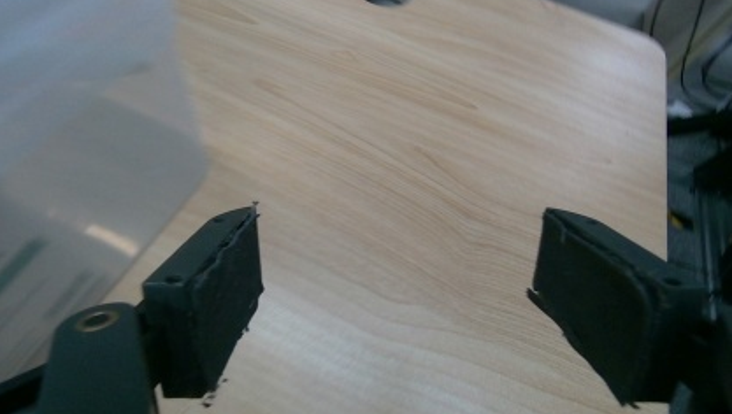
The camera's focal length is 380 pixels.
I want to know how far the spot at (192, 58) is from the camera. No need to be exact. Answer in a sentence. I'd say 26 centimetres.
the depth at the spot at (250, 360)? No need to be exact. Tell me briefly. About 16 centimetres.
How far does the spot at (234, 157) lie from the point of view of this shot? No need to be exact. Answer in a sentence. It's roughly 22 centimetres from the lens.
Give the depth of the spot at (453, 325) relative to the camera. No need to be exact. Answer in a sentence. Its depth is about 19 centimetres.
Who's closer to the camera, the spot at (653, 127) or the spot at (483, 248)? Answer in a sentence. The spot at (483, 248) is closer to the camera.
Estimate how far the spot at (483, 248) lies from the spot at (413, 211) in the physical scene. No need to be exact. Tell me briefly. Estimated: 4 centimetres.
